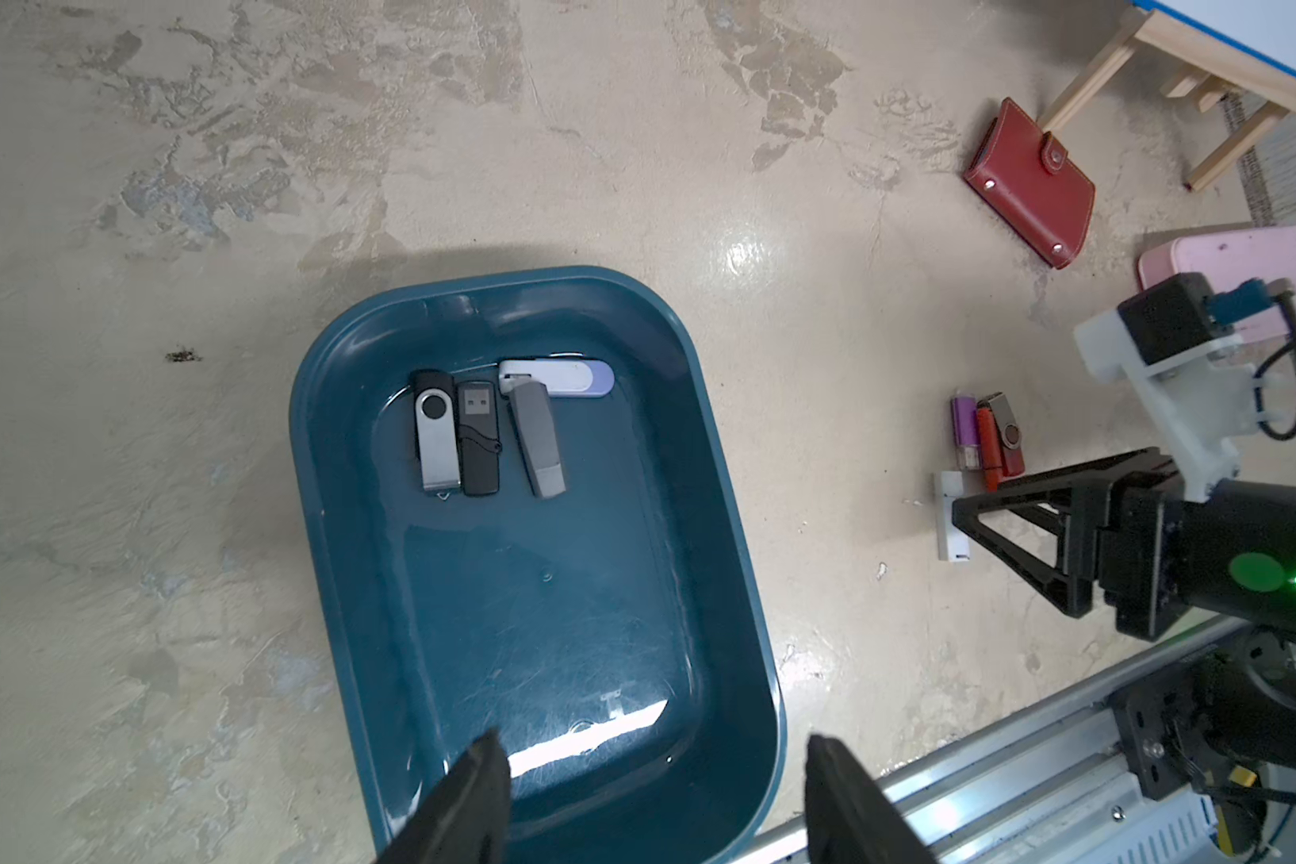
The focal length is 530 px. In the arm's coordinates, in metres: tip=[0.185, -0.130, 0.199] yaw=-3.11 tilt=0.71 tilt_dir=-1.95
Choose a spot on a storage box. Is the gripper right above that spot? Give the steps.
Storage box: pixel (541, 593)
Where the gripper would land: (548, 635)
Gap right in the image ≈ -0.004 m
Gap up in the image ≈ 0.020 m
Image right, in the arm's axes = (cos(yaw), sin(yaw)) = (cos(-3.11), sin(-3.11)) = (-1.000, -0.032)
Image up, in the arm's axes = (-sin(yaw), cos(yaw)) = (0.032, -1.000)
Move = gap right × image right + gap up × image up = -0.004 × (-1.000, -0.032) + 0.020 × (0.032, -1.000) = (0.005, -0.020) m
Target = tip + move = (0.185, -0.130) + (0.005, -0.020) = (0.190, -0.150) m
Distance to move = √(0.005² + (-0.020)²) = 0.021 m
Lined up (within 0.02 m)? 0.021 ≥ 0.02, so no
